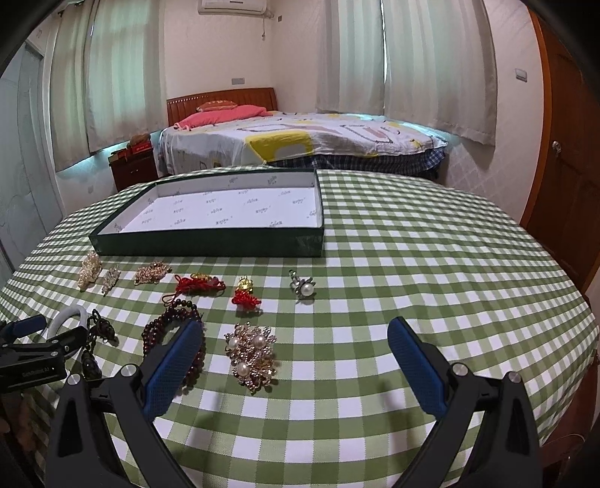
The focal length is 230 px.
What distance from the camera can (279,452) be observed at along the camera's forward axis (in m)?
0.090

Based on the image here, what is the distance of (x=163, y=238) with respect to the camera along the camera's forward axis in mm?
226

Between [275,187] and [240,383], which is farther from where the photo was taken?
[275,187]

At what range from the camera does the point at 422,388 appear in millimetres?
67

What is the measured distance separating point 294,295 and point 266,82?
3106 mm

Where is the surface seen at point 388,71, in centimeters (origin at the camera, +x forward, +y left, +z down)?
(120.6, -73.6, -142.5)

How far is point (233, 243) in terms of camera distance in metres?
0.227

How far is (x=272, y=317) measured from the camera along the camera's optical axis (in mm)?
176

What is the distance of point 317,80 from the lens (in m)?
1.740

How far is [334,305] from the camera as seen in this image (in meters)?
0.182

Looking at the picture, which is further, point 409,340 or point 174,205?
point 174,205

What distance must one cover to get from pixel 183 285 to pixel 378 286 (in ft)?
0.579

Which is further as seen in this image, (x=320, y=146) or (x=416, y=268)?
(x=320, y=146)

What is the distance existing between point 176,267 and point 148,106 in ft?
8.026

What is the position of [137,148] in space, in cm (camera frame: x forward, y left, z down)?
(160.6, 144.6, -102.1)

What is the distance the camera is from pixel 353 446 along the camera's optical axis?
0.296 ft

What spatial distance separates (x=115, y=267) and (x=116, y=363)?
0.150 metres

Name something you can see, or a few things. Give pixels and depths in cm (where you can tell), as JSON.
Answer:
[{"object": "green checked cloth", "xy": [431, 262], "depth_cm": 22.0}, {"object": "pearl ring", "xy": [304, 287]}, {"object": "pearl-and-gold brooch", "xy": [253, 354], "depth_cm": 13.4}, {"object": "green tray", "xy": [210, 242], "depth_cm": 22.7}, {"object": "wooden door", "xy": [562, 150]}, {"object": "bed", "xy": [300, 142], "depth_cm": 63.4}]
